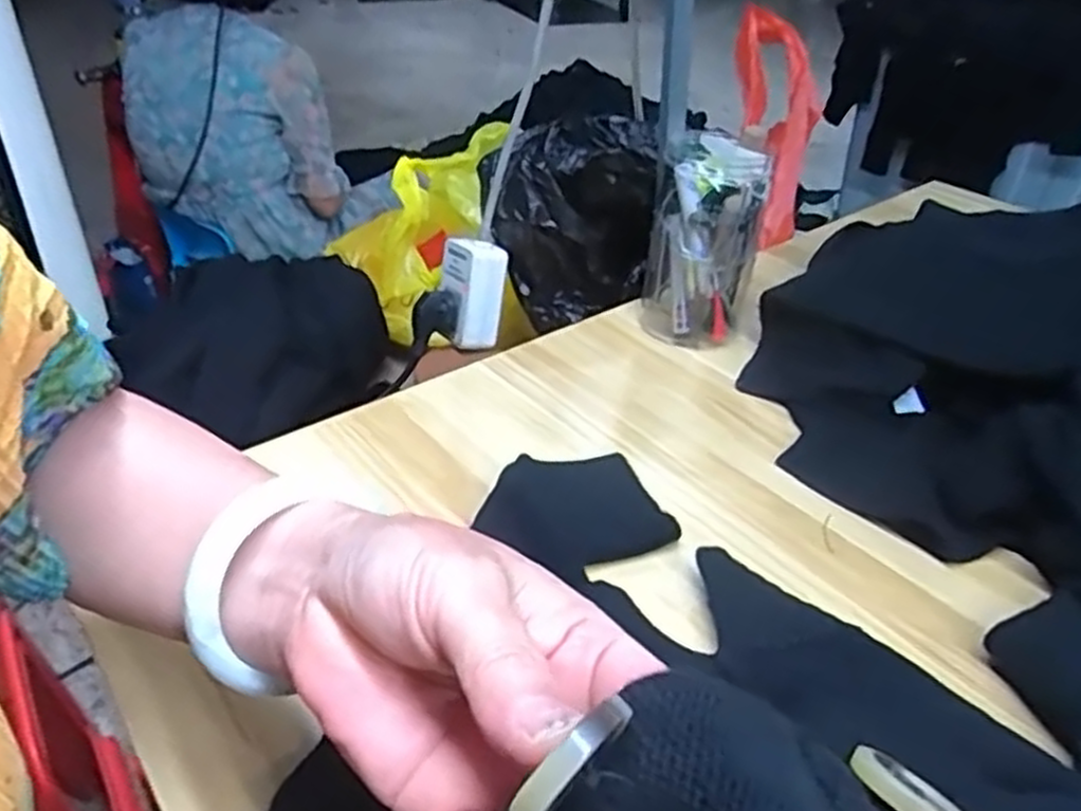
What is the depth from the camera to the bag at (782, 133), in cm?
89.5
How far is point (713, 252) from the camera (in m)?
0.618
